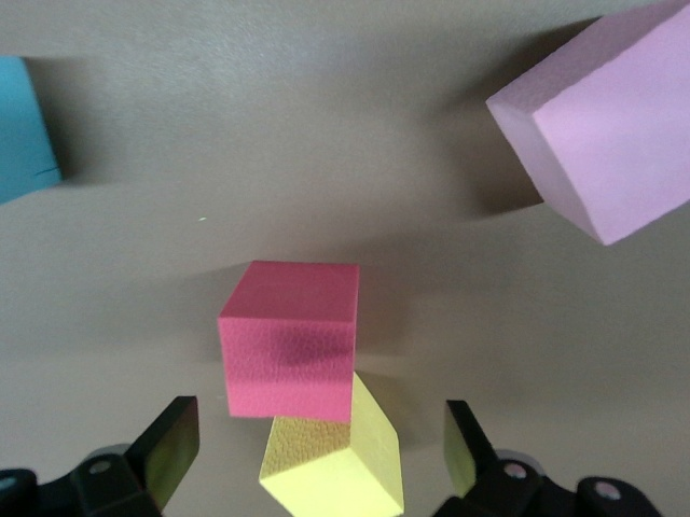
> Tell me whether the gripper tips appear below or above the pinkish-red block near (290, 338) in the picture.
The gripper tips appear below the pinkish-red block near (290, 338) in the picture.
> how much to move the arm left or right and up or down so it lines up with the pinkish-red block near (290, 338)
1.5 centimeters to the left and 2.7 centimeters up in the gripper frame.
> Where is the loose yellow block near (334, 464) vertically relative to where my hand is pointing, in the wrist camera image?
That's 4.9 centimeters down, gripper frame.
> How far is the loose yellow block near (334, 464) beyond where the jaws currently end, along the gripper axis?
5.0 centimeters ahead.
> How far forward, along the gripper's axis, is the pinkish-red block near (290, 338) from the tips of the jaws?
Around 2.4 centimeters forward.
